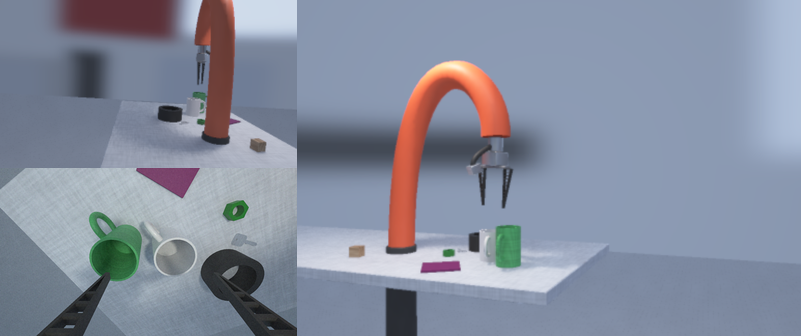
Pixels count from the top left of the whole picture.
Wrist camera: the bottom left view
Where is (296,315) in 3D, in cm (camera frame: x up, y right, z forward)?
(-85.1, 199.8, 153.4)

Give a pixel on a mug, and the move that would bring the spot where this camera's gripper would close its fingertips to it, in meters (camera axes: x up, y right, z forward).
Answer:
[172,252], offset (0.022, 0.041, 0.149)

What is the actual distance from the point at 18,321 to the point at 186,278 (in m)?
2.365

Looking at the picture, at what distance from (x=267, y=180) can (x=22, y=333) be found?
2753 millimetres

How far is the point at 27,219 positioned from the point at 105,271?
206 millimetres

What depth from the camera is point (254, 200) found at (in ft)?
0.716

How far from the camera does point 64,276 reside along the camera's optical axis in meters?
1.260

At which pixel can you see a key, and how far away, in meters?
[241, 240], 0.245 meters

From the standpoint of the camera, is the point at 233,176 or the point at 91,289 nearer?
the point at 91,289

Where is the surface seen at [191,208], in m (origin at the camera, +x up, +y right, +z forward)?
(0.085, 0.085, 0.222)

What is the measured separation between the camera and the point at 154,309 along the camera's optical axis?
1.064 ft

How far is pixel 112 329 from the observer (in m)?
1.596

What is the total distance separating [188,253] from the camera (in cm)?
20.1

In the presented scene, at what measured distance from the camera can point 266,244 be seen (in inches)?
9.96

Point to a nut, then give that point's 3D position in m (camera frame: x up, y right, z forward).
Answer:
(239, 212), at (0.076, 0.175, 0.218)

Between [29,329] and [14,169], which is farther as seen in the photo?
[29,329]

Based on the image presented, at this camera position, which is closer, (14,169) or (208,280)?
(208,280)

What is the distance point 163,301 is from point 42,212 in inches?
13.39

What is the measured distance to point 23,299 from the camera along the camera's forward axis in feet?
4.518

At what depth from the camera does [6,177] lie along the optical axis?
0.900 metres
